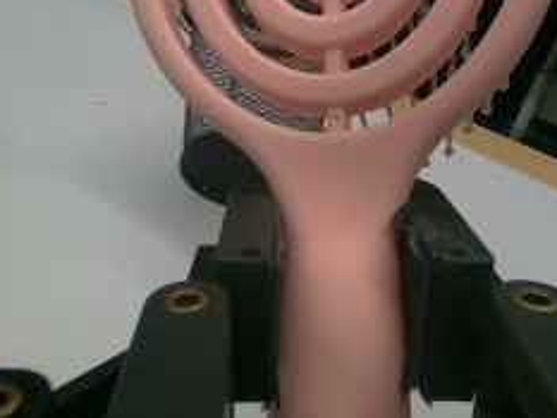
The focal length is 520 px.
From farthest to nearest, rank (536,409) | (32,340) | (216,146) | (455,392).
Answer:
(216,146)
(32,340)
(455,392)
(536,409)

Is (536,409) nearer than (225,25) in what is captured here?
Yes

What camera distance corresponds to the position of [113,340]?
8.54 inches

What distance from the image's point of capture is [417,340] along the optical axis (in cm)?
7.6

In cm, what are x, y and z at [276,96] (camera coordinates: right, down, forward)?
(0.0, -2.0, 9.1)

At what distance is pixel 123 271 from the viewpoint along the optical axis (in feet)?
0.811

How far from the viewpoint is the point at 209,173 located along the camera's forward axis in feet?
0.968

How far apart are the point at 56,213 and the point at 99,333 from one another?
8.3cm

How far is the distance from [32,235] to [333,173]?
21.3 cm

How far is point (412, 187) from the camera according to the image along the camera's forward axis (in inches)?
3.72

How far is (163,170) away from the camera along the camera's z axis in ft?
1.037

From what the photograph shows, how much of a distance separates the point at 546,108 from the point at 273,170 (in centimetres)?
173.7

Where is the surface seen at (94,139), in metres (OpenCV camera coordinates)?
(-0.117, -0.045, 0.332)

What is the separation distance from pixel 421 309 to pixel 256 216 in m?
0.029

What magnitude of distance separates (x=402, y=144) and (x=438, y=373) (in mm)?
36

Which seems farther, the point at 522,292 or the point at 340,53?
the point at 340,53

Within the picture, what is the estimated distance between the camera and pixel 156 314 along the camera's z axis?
0.066 m

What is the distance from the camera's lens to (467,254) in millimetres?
72

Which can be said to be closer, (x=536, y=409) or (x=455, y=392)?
(x=536, y=409)

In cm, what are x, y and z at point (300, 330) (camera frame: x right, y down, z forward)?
(0.3, 1.9, 8.1)

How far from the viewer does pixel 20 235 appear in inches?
10.02

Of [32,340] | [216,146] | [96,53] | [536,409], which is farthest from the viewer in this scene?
[96,53]

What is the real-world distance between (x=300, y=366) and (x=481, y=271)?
0.100ft
